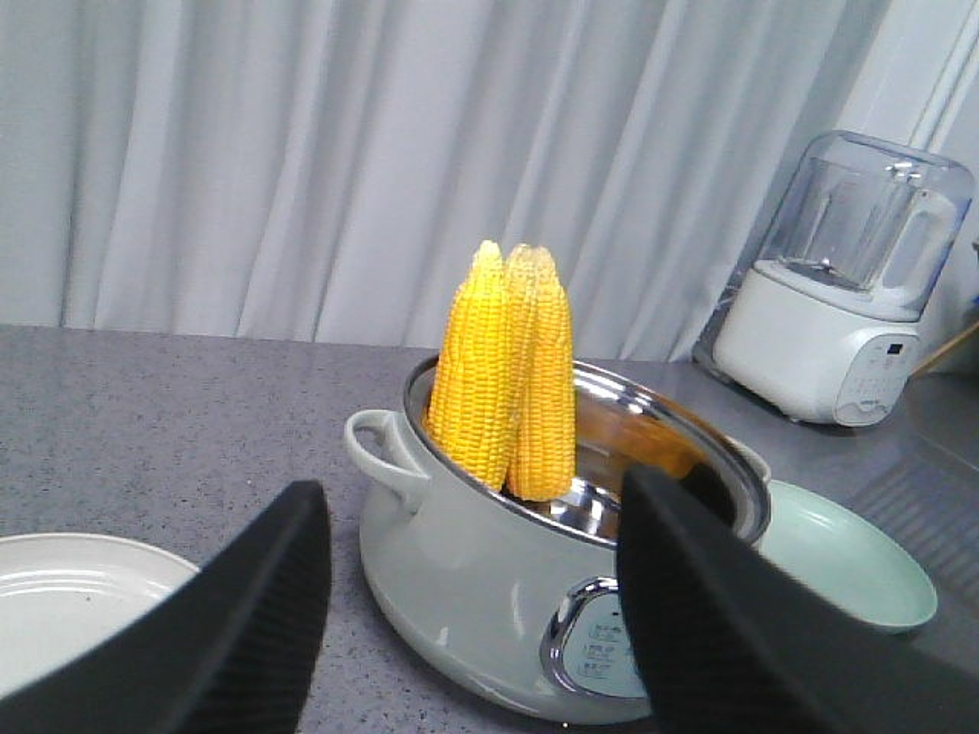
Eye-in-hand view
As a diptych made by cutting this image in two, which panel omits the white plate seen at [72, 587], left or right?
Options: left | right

right

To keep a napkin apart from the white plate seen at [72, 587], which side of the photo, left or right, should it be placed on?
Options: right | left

right

